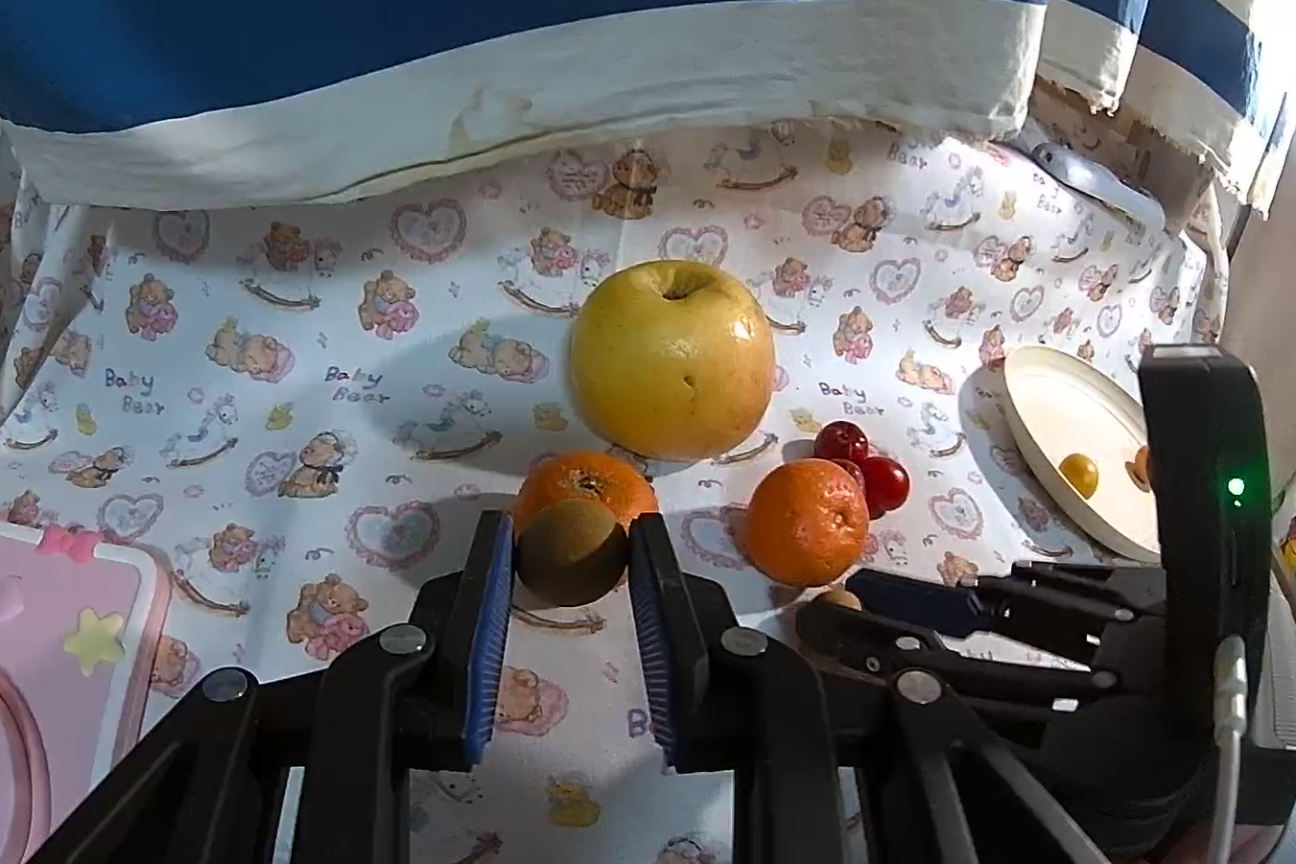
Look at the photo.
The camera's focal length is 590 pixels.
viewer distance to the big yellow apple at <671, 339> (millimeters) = 214
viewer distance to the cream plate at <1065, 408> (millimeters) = 306
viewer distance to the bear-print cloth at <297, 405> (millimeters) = 266
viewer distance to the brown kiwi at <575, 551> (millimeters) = 113
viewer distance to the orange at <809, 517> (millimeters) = 190
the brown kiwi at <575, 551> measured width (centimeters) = 2
